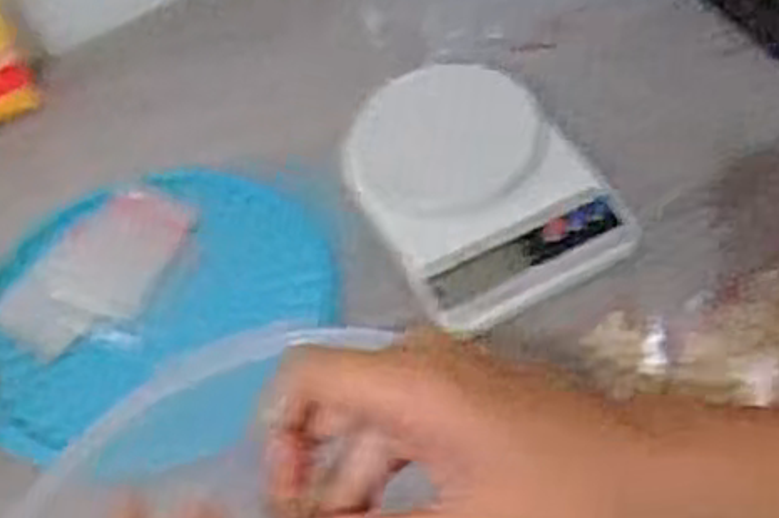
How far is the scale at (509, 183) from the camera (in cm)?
68.5
